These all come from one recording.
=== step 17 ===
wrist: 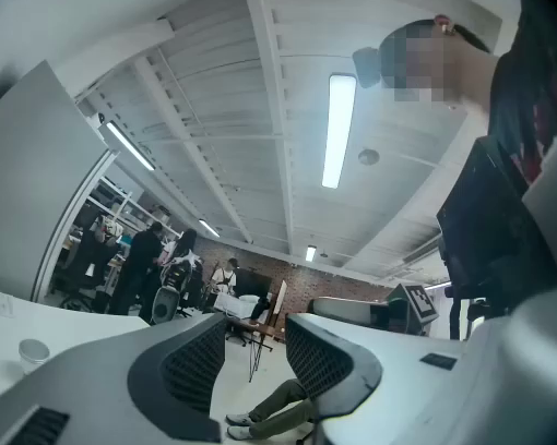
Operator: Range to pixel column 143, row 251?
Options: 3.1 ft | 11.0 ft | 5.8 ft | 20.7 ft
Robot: 5.8 ft
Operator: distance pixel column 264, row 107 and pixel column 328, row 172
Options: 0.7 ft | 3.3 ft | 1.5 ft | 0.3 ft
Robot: 3.3 ft
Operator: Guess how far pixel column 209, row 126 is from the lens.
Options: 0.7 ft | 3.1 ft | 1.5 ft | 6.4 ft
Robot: 6.4 ft
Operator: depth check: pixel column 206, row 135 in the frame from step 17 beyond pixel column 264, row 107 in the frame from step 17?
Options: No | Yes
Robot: Yes
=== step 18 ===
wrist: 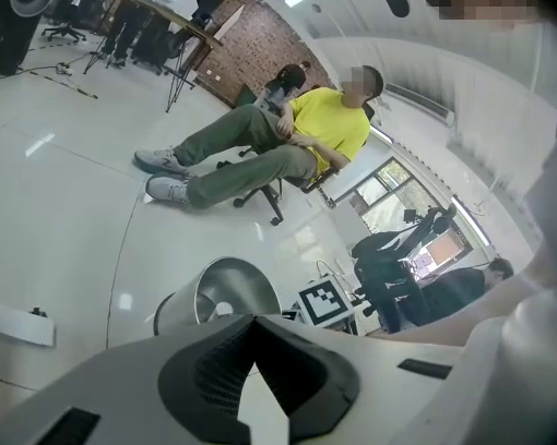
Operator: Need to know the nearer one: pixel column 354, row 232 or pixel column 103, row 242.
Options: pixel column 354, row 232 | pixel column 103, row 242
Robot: pixel column 103, row 242
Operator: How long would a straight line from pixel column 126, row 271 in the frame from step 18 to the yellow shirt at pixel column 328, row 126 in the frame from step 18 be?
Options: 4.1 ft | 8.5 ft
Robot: 4.1 ft
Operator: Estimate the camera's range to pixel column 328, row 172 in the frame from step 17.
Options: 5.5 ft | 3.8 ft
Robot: 5.5 ft
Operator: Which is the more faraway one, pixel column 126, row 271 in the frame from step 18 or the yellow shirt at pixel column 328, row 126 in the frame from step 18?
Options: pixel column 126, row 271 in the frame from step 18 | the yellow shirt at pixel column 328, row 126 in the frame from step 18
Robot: the yellow shirt at pixel column 328, row 126 in the frame from step 18
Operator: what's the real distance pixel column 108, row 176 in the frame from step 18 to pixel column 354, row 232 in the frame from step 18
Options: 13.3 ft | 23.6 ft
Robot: 13.3 ft
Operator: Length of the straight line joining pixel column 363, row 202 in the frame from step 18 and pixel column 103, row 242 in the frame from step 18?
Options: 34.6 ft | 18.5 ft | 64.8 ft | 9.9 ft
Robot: 18.5 ft
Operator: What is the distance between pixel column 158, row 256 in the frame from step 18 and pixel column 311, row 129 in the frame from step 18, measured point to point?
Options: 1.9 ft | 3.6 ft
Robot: 3.6 ft
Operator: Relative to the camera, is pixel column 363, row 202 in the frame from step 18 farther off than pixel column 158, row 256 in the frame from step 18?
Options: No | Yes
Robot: Yes
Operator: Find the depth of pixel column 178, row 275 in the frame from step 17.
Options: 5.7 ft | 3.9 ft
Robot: 5.7 ft
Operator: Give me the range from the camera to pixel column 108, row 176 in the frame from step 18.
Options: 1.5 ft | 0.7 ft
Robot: 1.5 ft
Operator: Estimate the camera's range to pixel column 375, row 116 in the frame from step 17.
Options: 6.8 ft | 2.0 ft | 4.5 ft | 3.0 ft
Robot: 4.5 ft
